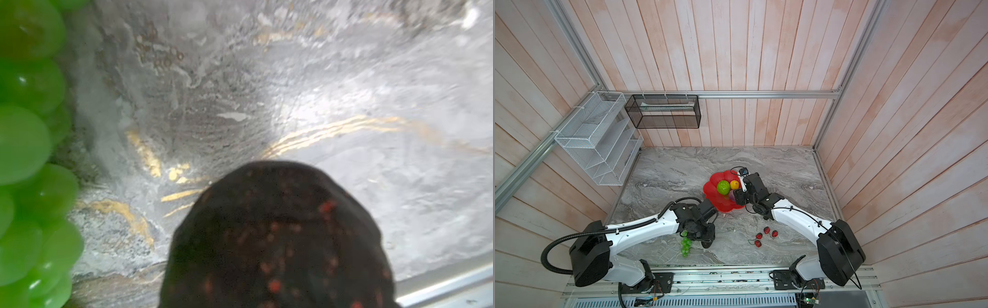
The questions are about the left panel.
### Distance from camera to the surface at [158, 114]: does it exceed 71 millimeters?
Yes

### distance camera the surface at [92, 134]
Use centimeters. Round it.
13

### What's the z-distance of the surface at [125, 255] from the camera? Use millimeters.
154

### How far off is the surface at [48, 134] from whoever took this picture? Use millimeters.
88

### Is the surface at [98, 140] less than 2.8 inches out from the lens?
No

